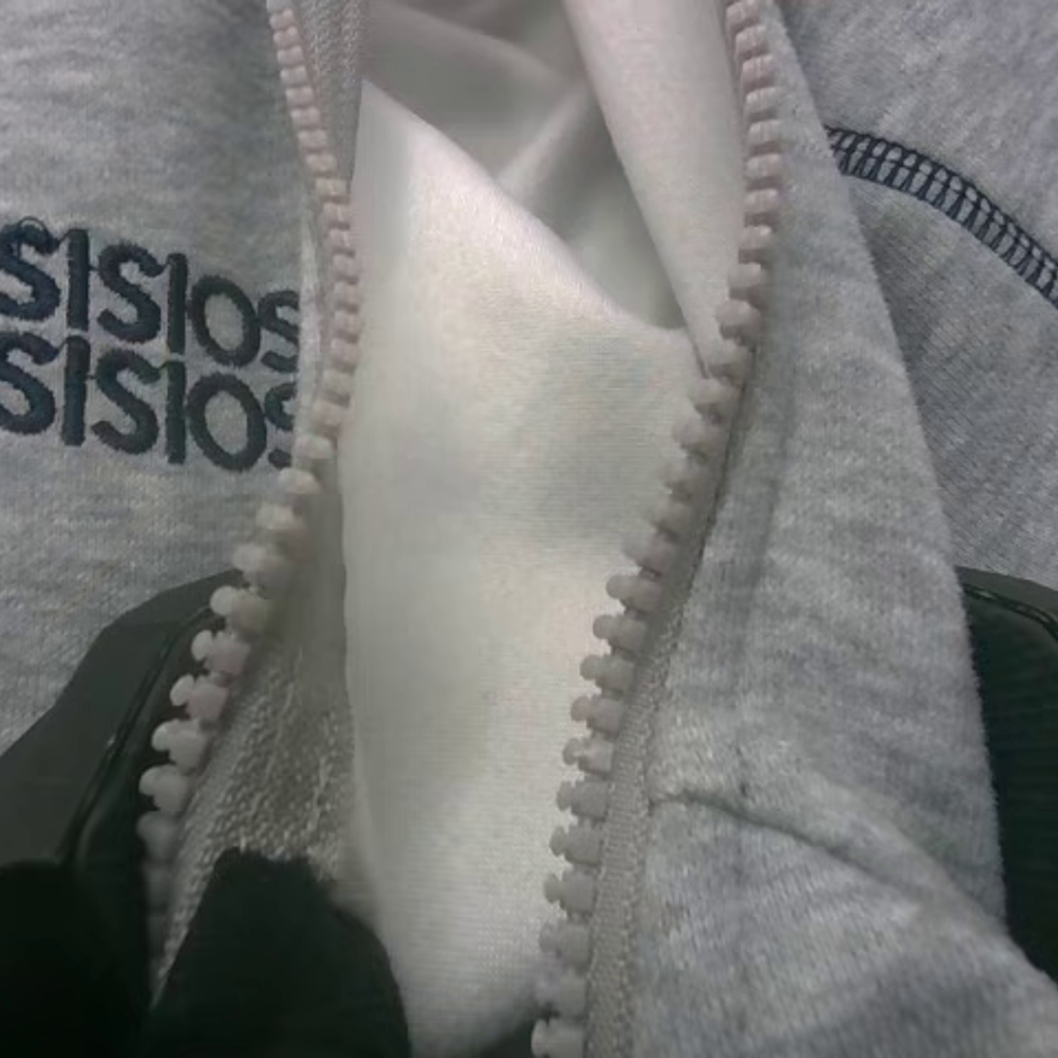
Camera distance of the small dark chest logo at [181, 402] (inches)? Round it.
4 in

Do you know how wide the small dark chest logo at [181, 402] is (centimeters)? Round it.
3 cm

